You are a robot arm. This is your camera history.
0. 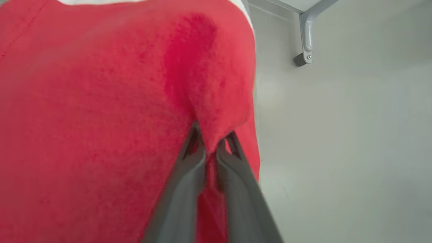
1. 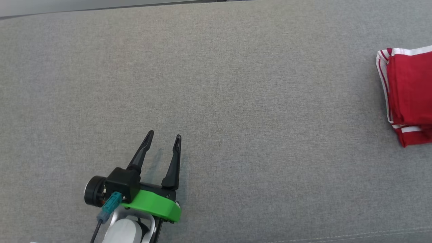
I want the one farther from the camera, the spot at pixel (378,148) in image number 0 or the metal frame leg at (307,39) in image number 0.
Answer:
The spot at pixel (378,148) in image number 0.
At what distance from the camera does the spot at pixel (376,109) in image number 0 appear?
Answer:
4.2 feet.
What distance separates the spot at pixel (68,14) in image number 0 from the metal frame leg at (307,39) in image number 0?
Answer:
3.1 feet.
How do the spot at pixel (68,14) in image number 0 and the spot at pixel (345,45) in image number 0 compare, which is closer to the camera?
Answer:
The spot at pixel (68,14) in image number 0.
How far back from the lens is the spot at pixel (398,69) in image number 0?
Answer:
4.9 feet.
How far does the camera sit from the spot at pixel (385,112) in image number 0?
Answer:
4.3 feet.
